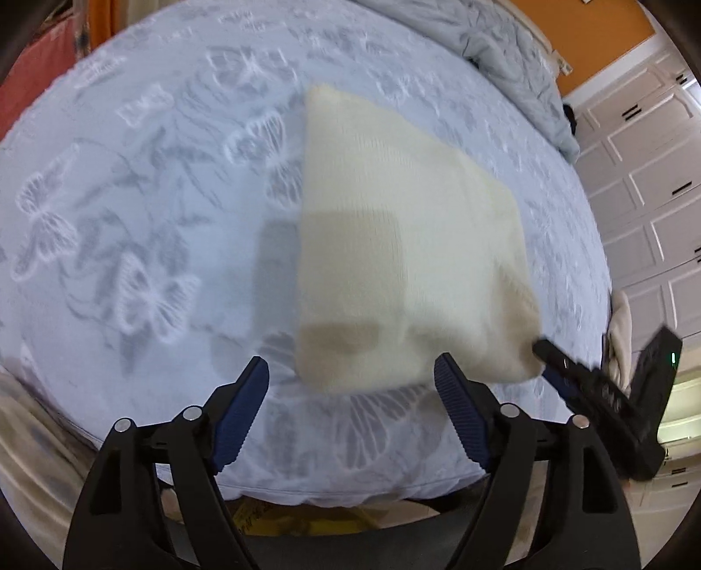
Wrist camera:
### Is the point at 383,262 at a shallower depth than the point at 532,195?
(A) Yes (B) No
(A)

### I want to know how far the point at 492,415 is from the camera.
(A) 6.9 centimeters (B) 31.4 centimeters (C) 19.0 centimeters (D) 11.5 centimeters
(A)

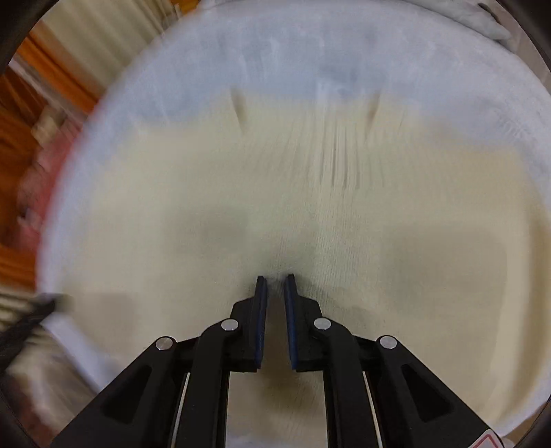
### Is the point at 302,315 at a shallower depth than the point at 319,207?
(A) No (B) Yes
(B)

### I want to know how far the point at 261,137 is from the camera.
(A) 40.3 centimeters (B) 20.8 centimeters
(B)

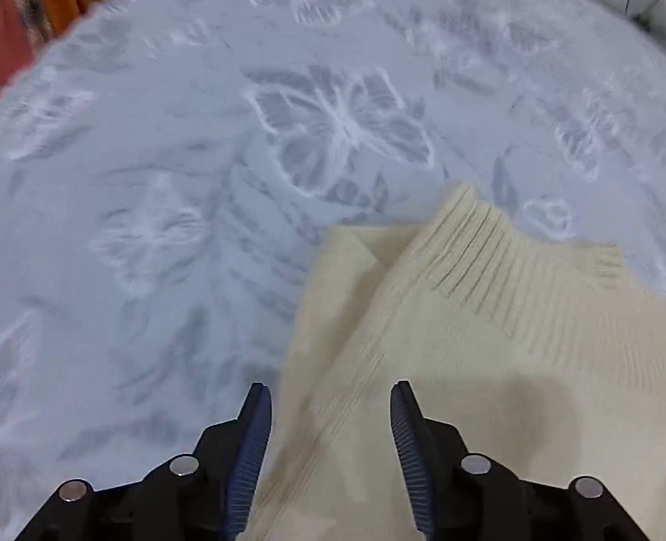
### Is the point at 61,153 at a shallower depth than the point at 464,39?
(A) Yes (B) No
(A)

### I want to know how far the point at 456,179 is from the camera.
(A) 12.9 centimeters (B) 48.9 centimeters (C) 25.1 centimeters (D) 6.6 centimeters
(C)

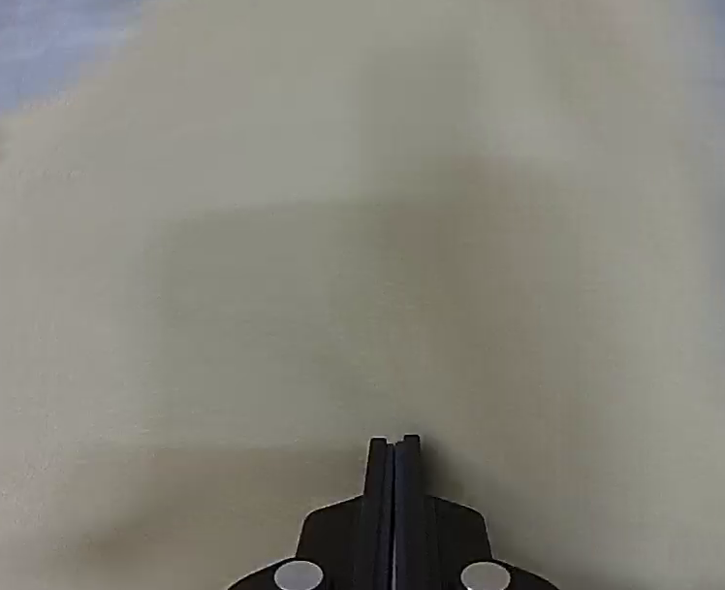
### Is the point at 104,88 at a shallower depth than the point at 389,260?
(A) Yes (B) No
(B)

### I want to know how far the point at 669,570 is from the camera.
(A) 7.1 centimeters (B) 11.7 centimeters
(B)

